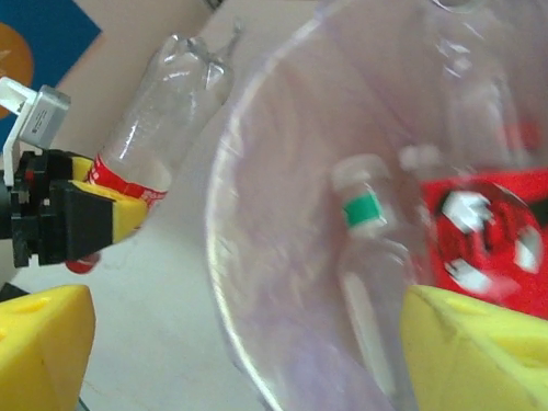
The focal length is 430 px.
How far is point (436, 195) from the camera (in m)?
0.21
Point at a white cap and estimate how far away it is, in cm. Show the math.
Position in the image: (358, 169)
Endpoints: (331, 178), (384, 163)
Apparent span = sqrt((384 - 331)**2 + (178 - 163)**2) = 55 px
Actual span ~ 4.0 cm
Depth = focal length * actual span / apparent span = 430 * 4.0 / 55 = 31.3 cm
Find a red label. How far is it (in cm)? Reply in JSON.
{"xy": [510, 247], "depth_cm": 19.1}
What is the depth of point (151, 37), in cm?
86.5
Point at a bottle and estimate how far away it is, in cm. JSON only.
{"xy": [383, 258], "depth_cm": 26.8}
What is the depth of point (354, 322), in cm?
27.5
